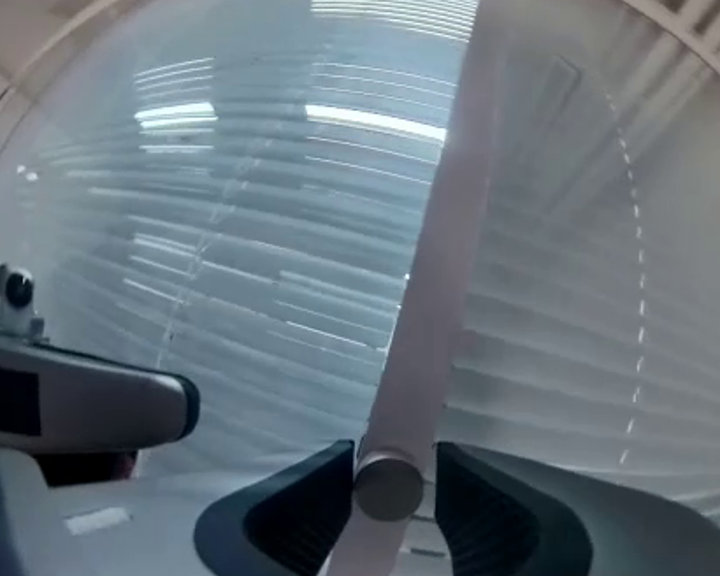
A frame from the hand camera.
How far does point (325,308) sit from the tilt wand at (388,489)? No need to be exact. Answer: About 10 centimeters
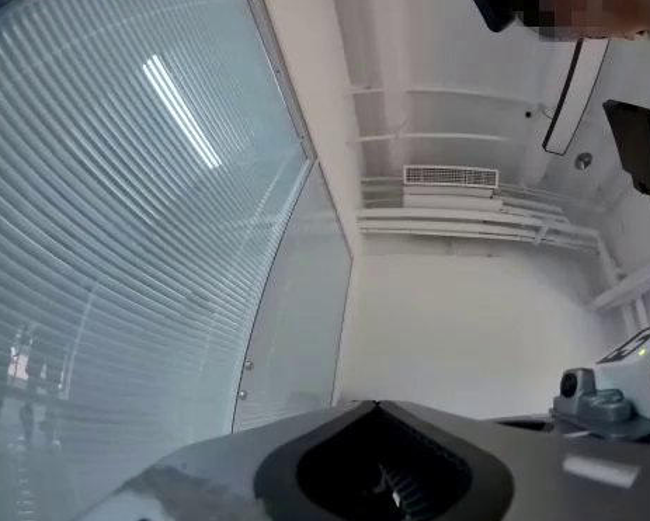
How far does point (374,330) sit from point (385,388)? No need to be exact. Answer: About 55 centimeters
